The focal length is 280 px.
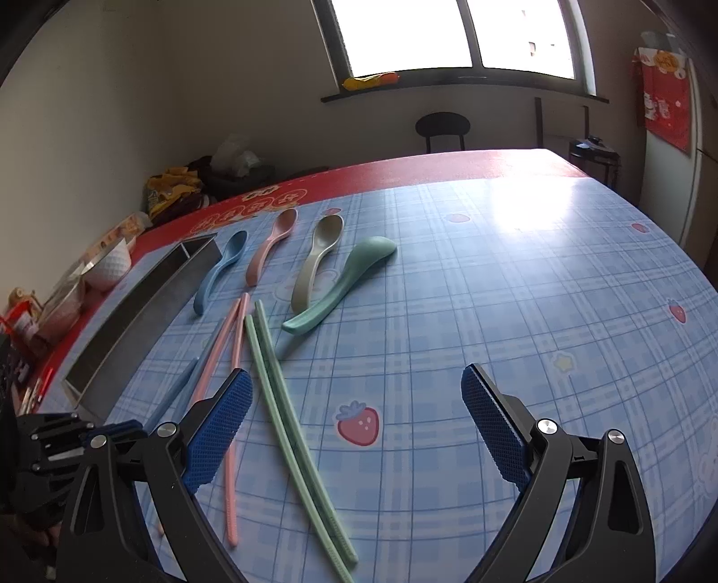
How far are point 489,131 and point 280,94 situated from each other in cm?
100.9

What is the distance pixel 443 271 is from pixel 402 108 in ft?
3.826

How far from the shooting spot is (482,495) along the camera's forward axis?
0.099 meters

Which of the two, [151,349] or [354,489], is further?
[151,349]

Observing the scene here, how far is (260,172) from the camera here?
109.9 cm

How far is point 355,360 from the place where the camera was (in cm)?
18.4

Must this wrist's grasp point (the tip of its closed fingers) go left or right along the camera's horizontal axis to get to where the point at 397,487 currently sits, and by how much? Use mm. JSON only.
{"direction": "right", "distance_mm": 21}

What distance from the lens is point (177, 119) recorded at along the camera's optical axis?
1.029 meters

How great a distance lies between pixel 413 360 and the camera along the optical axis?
17.3 cm

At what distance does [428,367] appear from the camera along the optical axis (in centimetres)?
16.6

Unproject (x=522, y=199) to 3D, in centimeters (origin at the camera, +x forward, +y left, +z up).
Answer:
(30.6, -22.6, 13.2)

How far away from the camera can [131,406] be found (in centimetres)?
18.7

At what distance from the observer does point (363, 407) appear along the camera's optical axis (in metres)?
0.155

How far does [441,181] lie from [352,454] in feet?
1.321

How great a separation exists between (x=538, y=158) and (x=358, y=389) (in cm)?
58.2

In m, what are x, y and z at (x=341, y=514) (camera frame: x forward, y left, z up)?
(0.108, 0.006, -0.109)

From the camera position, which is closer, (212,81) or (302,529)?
(302,529)

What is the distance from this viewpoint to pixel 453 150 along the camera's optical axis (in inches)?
42.94

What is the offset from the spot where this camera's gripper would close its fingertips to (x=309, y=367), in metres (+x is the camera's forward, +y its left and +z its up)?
(0.059, 0.032, -0.012)

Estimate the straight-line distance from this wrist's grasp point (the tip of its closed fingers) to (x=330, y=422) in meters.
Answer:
0.046

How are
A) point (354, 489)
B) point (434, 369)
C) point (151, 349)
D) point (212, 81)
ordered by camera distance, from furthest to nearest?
point (212, 81) → point (151, 349) → point (434, 369) → point (354, 489)

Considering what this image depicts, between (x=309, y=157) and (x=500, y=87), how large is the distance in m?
1.014

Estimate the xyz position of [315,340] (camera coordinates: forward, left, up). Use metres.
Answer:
(0.206, 0.029, -0.032)

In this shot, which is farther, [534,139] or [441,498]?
[534,139]

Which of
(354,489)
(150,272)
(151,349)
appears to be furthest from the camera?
(150,272)

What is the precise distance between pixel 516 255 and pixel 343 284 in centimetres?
16.4

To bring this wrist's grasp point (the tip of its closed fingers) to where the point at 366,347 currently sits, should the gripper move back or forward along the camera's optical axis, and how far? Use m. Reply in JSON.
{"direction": "forward", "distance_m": 0.061}
